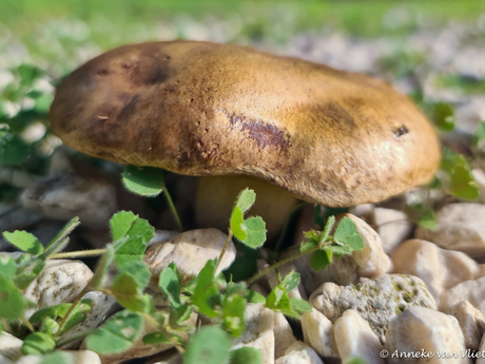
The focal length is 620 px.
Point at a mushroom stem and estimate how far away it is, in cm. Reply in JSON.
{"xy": [228, 192], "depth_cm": 19.6}
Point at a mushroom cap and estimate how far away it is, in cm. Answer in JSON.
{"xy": [246, 120], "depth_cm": 17.8}
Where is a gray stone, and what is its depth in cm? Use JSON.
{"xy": [373, 299], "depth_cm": 17.4}
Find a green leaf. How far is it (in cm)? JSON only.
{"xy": [116, 333], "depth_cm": 14.7}
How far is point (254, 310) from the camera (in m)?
0.167
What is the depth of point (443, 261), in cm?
19.8
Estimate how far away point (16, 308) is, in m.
0.143
